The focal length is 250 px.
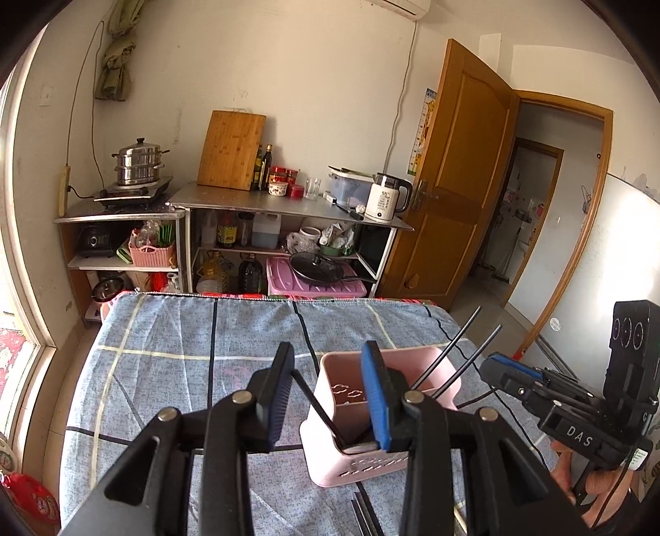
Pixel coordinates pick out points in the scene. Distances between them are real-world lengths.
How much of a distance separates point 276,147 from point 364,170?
1.887 ft

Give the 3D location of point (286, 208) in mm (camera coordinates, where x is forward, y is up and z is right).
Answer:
(1098, 335, -179)

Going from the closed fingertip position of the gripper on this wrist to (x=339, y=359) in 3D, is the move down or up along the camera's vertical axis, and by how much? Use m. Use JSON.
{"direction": "down", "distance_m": 0.039}

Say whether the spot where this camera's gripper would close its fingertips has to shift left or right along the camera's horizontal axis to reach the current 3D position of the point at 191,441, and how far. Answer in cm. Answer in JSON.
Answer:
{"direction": "left", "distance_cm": 4.4}

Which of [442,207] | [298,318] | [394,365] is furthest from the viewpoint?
[442,207]

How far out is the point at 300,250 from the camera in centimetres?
145.9

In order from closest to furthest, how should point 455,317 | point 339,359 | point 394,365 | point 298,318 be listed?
point 339,359
point 394,365
point 298,318
point 455,317

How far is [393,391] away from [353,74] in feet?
5.511

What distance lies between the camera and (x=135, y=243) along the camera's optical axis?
2.964 feet

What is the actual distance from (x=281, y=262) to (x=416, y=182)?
2.962ft

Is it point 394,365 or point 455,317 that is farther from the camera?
point 455,317

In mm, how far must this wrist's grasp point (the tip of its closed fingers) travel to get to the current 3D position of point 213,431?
78

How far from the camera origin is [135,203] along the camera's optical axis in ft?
2.689

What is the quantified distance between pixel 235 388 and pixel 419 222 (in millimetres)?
1388

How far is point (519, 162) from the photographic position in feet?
7.965

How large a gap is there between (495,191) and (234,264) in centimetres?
188.6

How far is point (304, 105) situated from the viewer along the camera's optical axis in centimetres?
119.1

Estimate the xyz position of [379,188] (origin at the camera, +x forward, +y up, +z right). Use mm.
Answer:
(1156, 461, 258)

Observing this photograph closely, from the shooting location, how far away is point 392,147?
1.472 m

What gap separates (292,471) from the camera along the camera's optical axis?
0.233m

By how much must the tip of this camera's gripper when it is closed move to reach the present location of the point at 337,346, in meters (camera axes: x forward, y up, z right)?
(0.312, -0.077, 0.020)

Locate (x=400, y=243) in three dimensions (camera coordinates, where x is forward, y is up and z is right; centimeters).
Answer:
(145.3, 24.0, 44.3)

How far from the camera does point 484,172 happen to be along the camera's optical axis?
1342 mm

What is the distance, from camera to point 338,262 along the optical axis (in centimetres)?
154.0

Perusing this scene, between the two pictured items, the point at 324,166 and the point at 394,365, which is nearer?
the point at 394,365

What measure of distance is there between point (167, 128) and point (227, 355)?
54.55 inches
